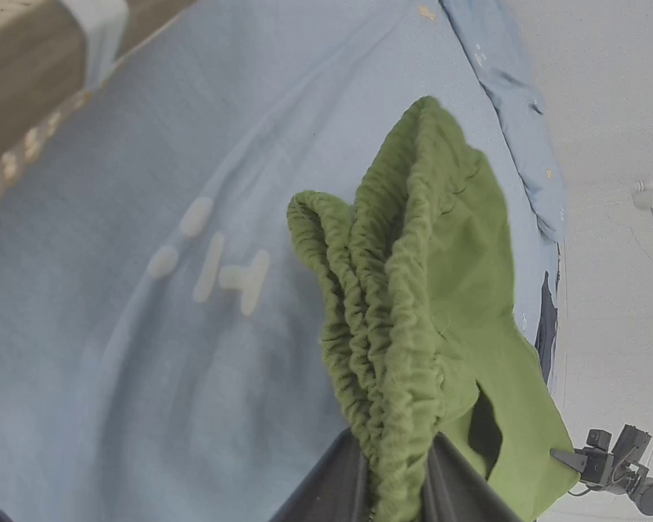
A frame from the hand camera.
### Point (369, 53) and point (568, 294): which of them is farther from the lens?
point (568, 294)

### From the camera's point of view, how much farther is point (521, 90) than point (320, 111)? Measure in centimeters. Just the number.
29.9

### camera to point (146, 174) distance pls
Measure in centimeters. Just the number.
9.5

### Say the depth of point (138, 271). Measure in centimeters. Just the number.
9.2

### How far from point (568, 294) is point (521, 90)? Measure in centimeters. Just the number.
81.8

